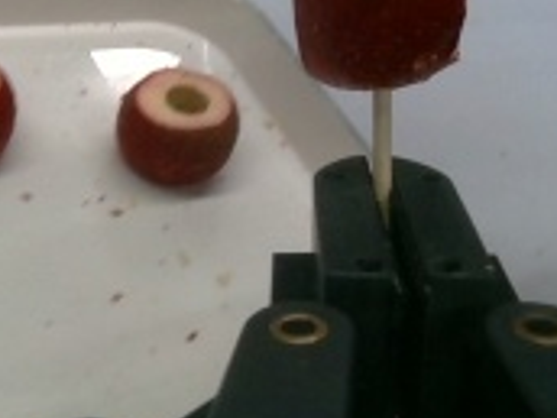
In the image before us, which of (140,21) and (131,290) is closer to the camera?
(131,290)

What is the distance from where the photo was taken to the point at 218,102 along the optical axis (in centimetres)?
18.0

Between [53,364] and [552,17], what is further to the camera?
[552,17]

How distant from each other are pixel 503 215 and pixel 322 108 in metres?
0.075

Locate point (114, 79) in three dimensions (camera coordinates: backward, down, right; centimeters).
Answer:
(-20.2, -3.8, -4.7)

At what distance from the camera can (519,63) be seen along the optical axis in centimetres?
31.3

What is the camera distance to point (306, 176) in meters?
0.205

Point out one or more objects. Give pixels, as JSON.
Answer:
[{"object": "wooden skewer", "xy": [380, 124]}]

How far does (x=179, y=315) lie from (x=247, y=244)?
0.029 meters

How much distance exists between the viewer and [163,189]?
0.592 feet

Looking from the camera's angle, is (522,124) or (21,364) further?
(522,124)

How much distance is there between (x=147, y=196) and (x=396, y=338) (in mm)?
115

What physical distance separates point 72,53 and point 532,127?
0.586ft

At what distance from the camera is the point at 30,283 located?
0.150m

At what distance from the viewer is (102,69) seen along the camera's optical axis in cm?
20.3

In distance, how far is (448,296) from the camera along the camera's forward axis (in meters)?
0.067

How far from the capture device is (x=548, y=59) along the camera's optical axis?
0.328 meters

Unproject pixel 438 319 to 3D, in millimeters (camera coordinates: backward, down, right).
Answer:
(-68, 11, 16)
